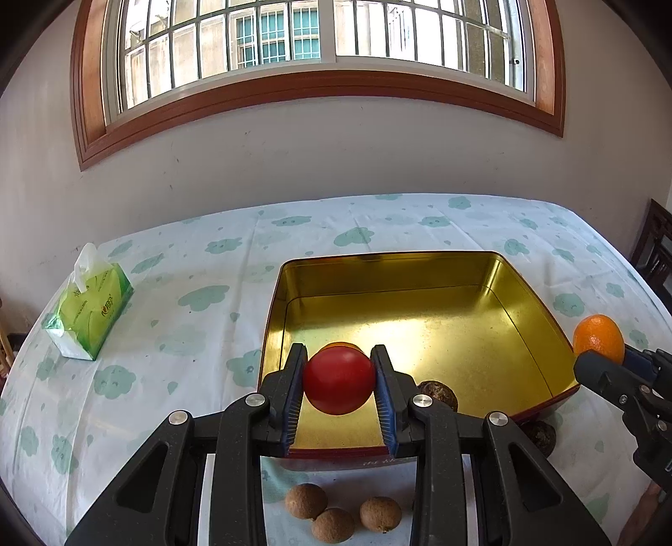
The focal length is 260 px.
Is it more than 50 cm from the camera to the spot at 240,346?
Nope.
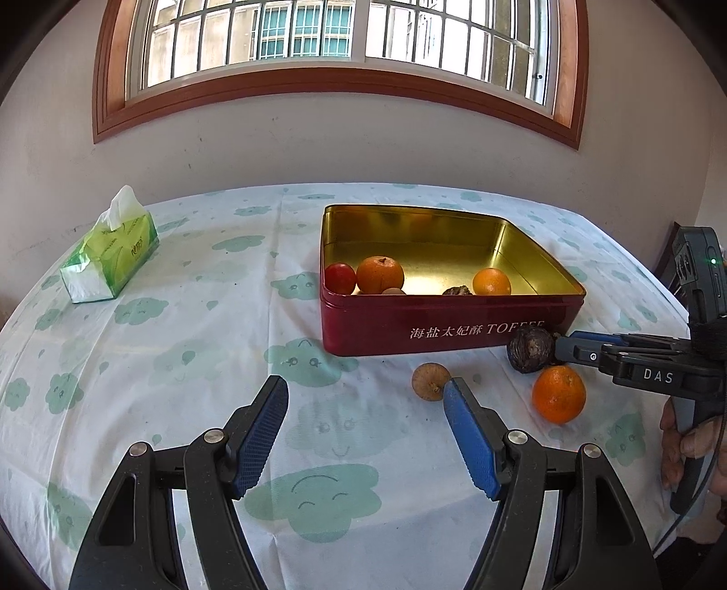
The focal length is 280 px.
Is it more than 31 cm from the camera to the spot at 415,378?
Nope.
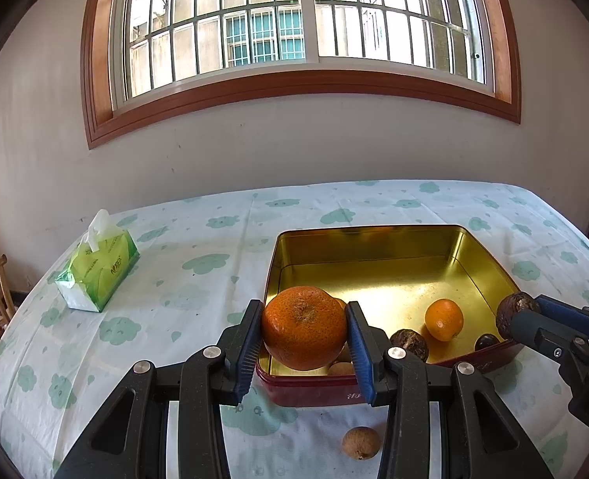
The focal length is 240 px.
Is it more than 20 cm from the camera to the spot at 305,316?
Nope.
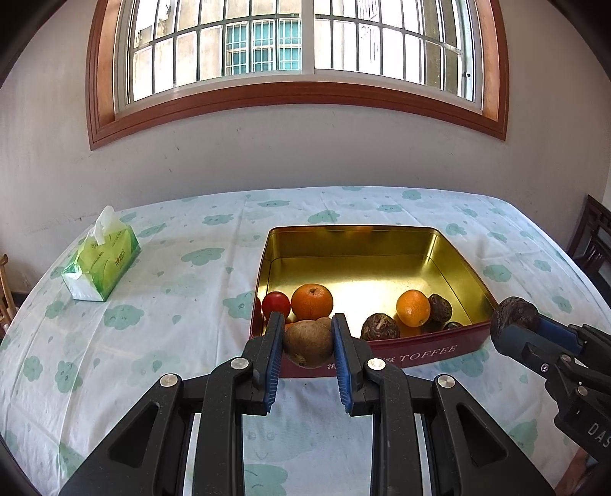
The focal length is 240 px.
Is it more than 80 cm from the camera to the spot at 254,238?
Nope.
